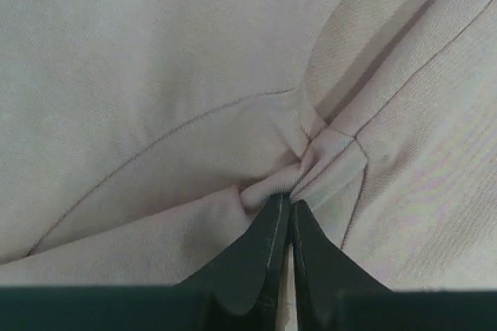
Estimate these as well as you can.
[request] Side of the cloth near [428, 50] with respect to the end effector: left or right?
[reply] right
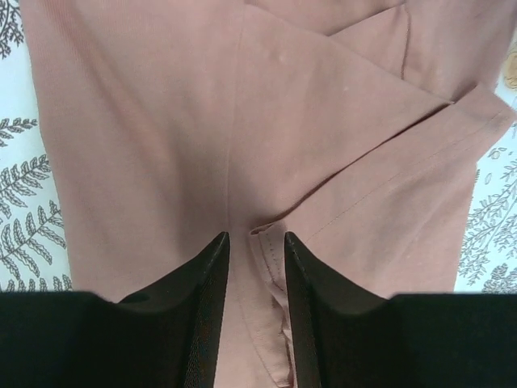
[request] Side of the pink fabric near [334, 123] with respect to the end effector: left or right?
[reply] right
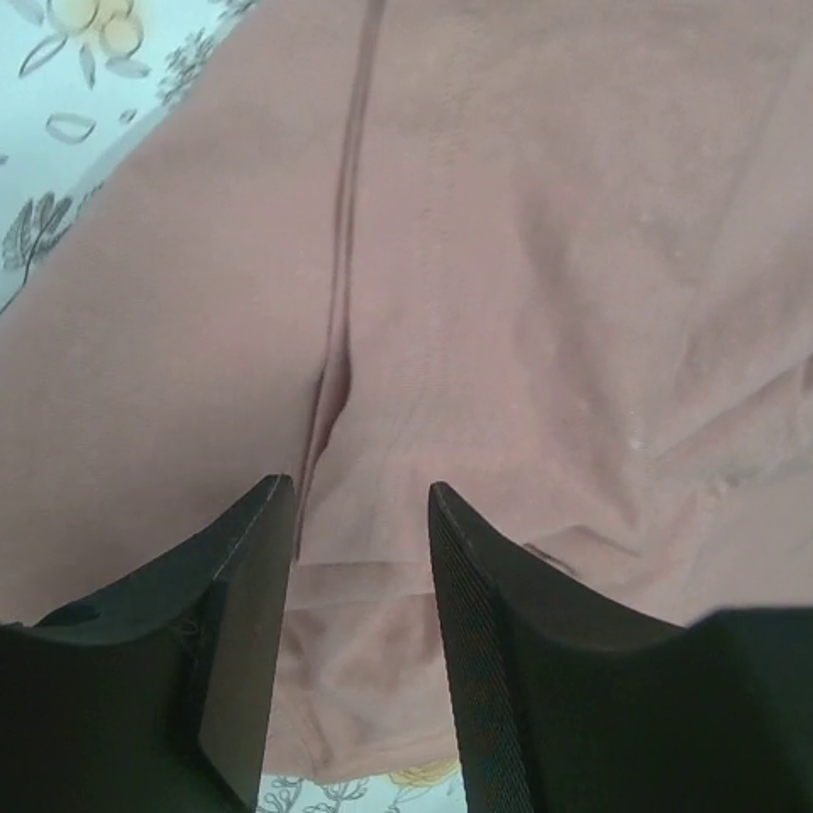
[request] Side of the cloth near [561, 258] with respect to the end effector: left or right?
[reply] right
